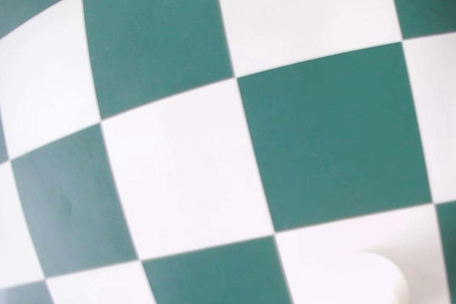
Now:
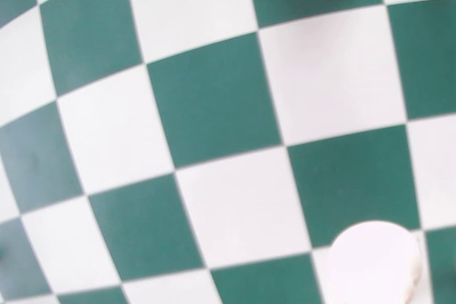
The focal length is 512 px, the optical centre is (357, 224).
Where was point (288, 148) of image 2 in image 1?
[437, 206]
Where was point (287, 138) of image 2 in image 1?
[437, 193]
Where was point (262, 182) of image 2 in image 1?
[398, 253]
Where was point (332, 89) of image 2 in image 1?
out of view
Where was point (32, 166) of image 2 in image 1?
[62, 213]
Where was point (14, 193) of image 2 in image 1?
[38, 249]
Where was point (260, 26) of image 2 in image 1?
[404, 36]
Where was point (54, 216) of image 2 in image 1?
[91, 284]
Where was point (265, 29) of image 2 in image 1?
[411, 41]
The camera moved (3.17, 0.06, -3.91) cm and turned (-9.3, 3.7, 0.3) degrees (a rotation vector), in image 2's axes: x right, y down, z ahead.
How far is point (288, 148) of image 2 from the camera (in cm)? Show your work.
Same point in image 1: (437, 206)
Lens distortion: small
With the camera's turn undone = (437, 206) rotated by (9.3, -3.7, -0.3) degrees = (404, 122)
Parallax in x = 404 − 288 = 116 px
Pixels from centre = 404 − 357 = 47 px
Depth = (focal length × move right − pixels from centre × move ahead) ÷ parallax = (512 × 3.17 − 47 × (-3.91)) ÷ 116 = (1623.04 − (-183.77)) ÷ 116 = 1806.81 ÷ 116 = 15.6 cm
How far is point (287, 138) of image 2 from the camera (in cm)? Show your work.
Same point in image 1: (437, 193)
Lens distortion: small
With the camera's turn undone = (437, 193) rotated by (9.3, -3.7, -0.3) degrees = (404, 108)
Parallax in x = 404 − 287 = 117 px
Pixels from centre = 404 − 357 = 47 px
Depth = (focal length × move right − pixels from centre × move ahead) ÷ parallax = (512 × 3.17 − 47 × (-3.91)) ÷ 117 = (1623.04 − (-183.77)) ÷ 117 = 1806.81 ÷ 117 = 15.4 cm
